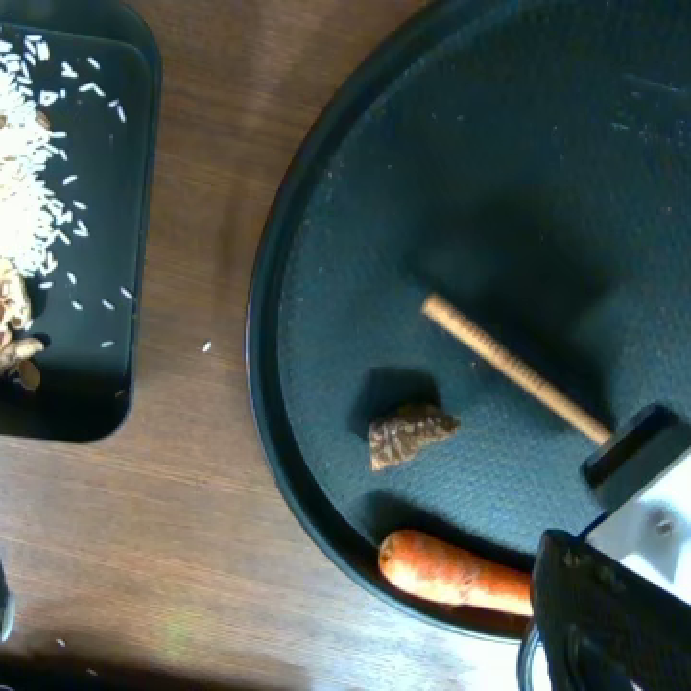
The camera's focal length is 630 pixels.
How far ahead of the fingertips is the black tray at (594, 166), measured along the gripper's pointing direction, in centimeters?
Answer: 23.2 centimeters
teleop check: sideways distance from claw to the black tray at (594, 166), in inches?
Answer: 6.0 inches right
